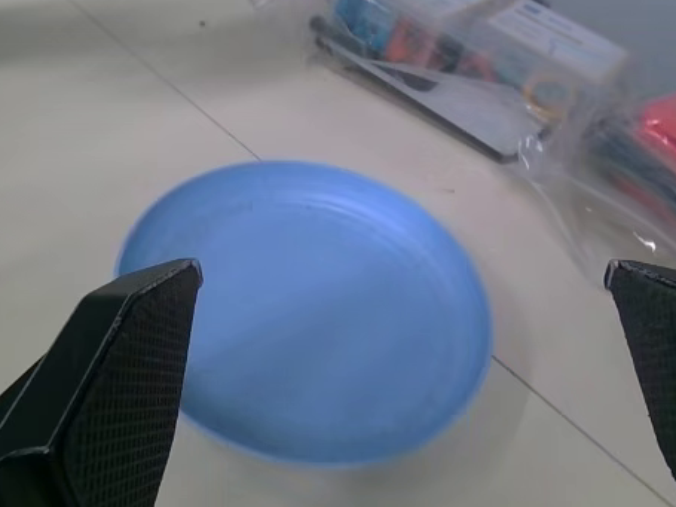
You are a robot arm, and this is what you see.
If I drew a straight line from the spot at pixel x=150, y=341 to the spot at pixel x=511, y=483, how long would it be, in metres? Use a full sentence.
The actual distance between the spot at pixel x=150, y=341 and the spot at pixel x=511, y=483 is close to 0.243 m.
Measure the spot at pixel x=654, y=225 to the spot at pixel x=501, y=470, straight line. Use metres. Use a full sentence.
Between the spot at pixel x=654, y=225 and the spot at pixel x=501, y=470, the distance is 0.229 m.
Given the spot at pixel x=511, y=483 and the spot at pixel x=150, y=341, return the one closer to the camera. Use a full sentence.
Out of the spot at pixel x=511, y=483 and the spot at pixel x=150, y=341, closest to the camera is the spot at pixel x=150, y=341.
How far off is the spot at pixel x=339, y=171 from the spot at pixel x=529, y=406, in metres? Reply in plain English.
Straight-line distance, the spot at pixel x=529, y=406 to the spot at pixel x=339, y=171: 0.178 m.
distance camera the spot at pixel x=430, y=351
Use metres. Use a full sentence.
The camera sees the spot at pixel x=430, y=351 at a depth of 0.308 m.
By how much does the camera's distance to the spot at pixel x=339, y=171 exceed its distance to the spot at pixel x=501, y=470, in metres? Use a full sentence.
The extra depth of the spot at pixel x=339, y=171 over the spot at pixel x=501, y=470 is 0.096 m.
